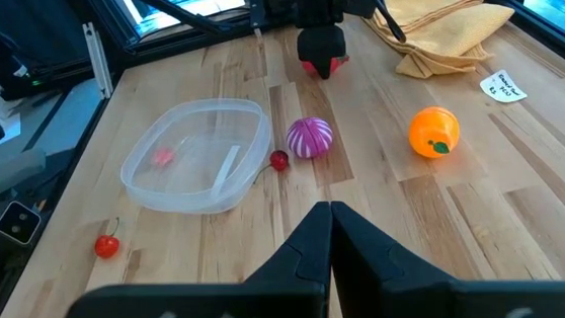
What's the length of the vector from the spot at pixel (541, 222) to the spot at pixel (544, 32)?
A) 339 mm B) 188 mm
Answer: A
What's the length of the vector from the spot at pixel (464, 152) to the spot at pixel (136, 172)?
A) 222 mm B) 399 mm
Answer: B
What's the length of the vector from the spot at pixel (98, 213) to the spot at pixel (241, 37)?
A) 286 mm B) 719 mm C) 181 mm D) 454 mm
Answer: D
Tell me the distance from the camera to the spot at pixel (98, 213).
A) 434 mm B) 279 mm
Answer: A
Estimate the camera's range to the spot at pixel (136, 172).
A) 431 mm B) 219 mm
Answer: A
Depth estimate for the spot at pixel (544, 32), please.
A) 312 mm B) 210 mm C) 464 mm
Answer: C
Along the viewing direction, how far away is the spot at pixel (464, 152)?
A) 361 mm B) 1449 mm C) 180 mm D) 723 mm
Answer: A
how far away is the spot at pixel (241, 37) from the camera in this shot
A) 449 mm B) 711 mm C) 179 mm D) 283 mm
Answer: B
